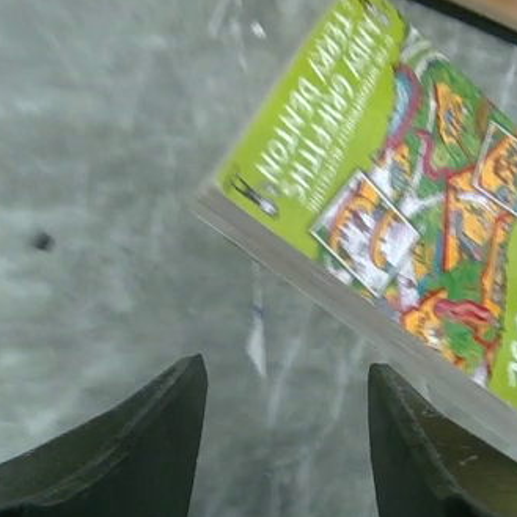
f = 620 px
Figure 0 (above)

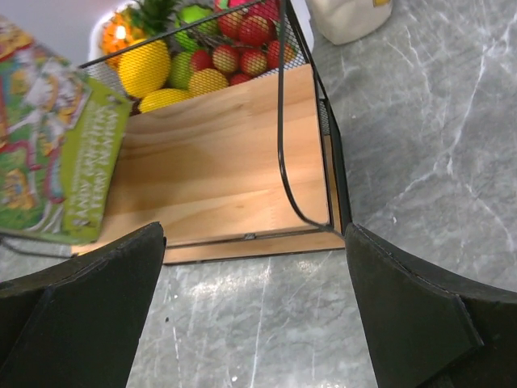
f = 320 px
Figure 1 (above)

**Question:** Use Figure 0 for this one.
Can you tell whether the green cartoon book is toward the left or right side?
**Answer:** Right.

